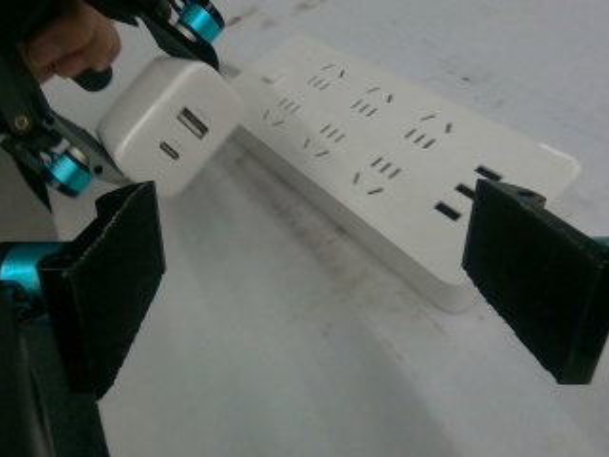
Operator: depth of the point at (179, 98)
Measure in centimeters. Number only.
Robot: 15.3
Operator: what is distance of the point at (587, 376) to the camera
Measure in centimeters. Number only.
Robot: 8.3
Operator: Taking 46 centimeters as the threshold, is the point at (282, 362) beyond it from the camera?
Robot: no
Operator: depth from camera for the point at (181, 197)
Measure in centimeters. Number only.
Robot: 28.4
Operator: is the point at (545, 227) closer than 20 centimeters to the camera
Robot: yes
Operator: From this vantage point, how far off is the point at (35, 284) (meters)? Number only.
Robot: 0.076
